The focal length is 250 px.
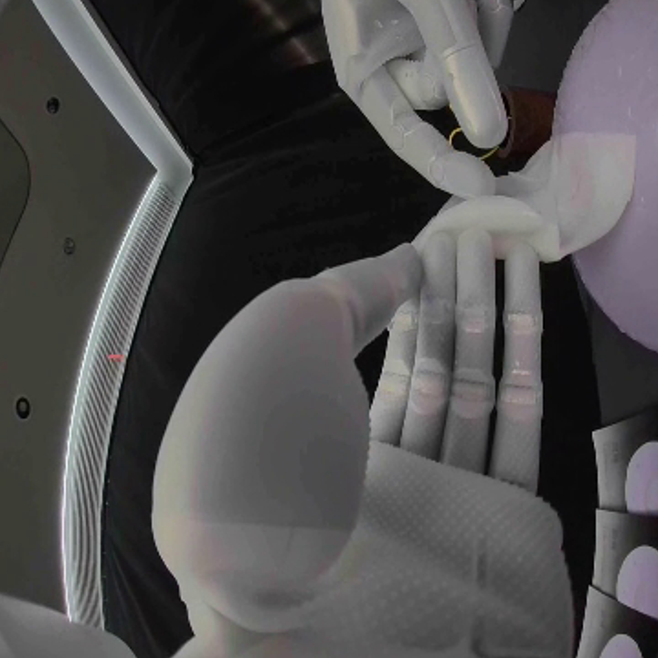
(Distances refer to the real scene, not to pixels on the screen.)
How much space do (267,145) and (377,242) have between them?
84.8cm

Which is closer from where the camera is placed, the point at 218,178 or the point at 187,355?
the point at 187,355

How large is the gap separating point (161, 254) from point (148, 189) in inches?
13.25

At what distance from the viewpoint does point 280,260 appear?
2.894 feet

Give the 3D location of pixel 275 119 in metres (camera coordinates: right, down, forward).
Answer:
(-0.311, -0.922, 1.169)

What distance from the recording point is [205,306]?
39.04 inches

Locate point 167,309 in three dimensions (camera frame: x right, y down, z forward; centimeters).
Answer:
(-82.5, -7.7, 111.4)

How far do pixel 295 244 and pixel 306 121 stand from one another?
633 millimetres

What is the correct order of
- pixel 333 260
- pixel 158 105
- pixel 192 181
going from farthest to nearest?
pixel 192 181 > pixel 158 105 > pixel 333 260

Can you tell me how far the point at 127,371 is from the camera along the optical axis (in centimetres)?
113.0

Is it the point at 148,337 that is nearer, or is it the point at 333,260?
the point at 333,260

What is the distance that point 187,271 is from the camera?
1129 mm

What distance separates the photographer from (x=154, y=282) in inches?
49.29

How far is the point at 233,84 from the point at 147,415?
1389mm

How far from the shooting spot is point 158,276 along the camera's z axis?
1.253m

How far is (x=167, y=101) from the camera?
107.4cm

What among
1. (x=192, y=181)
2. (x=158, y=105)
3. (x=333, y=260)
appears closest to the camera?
(x=333, y=260)

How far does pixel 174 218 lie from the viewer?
1.368 meters

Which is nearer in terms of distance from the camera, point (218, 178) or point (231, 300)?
point (231, 300)

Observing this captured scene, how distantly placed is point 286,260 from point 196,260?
0.567 m

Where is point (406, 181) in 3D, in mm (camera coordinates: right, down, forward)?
(261, -406, 763)

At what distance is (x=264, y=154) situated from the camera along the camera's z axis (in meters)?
1.146

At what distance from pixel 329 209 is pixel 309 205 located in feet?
0.311
